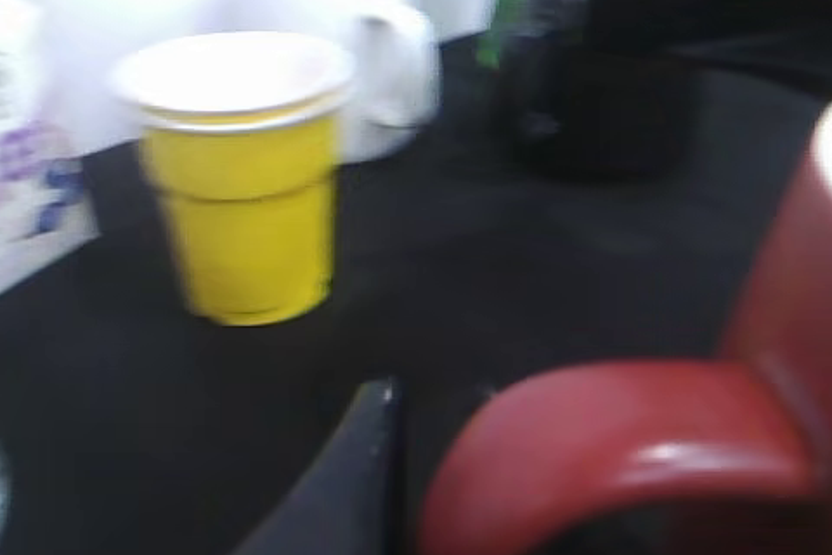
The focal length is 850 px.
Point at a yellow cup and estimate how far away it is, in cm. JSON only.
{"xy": [236, 106], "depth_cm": 24.8}
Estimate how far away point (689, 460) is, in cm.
7.3
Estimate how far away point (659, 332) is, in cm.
28.0
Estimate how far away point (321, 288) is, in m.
0.302
